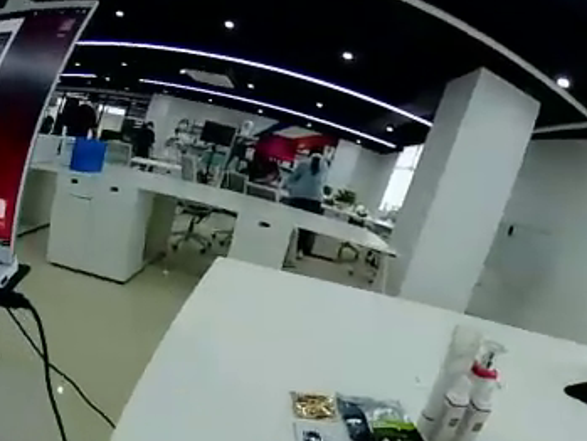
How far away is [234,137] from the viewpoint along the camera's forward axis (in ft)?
18.274

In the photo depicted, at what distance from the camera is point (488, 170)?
2642 millimetres

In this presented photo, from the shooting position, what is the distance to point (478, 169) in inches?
104.04

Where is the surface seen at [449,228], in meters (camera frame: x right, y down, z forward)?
(1.266, 0.036, 2.717)

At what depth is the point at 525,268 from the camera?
9.521 feet

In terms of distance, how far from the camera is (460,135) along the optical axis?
102.82 inches

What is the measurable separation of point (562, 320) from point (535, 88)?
216.4 cm

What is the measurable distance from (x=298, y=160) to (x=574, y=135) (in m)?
3.386

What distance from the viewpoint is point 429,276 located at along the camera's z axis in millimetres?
2776

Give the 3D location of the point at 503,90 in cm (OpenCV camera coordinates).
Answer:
(166.1, -122.9, 254.3)

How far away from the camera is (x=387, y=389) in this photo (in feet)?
1.797

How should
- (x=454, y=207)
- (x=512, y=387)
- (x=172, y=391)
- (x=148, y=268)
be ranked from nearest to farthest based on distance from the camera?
(x=172, y=391), (x=512, y=387), (x=454, y=207), (x=148, y=268)

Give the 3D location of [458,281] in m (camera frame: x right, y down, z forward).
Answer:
(1.409, 0.507, 2.787)

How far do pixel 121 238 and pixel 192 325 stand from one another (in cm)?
207.6

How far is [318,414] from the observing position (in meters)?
0.444

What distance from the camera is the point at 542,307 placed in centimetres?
252.5

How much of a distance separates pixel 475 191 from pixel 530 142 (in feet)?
5.333

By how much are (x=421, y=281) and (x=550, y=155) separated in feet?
6.862

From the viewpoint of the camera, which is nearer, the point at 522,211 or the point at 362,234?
the point at 362,234

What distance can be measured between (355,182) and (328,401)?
211.62 inches

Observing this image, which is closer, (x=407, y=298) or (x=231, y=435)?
(x=231, y=435)

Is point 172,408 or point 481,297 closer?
point 172,408

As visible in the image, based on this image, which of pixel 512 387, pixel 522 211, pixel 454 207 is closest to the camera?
pixel 512 387
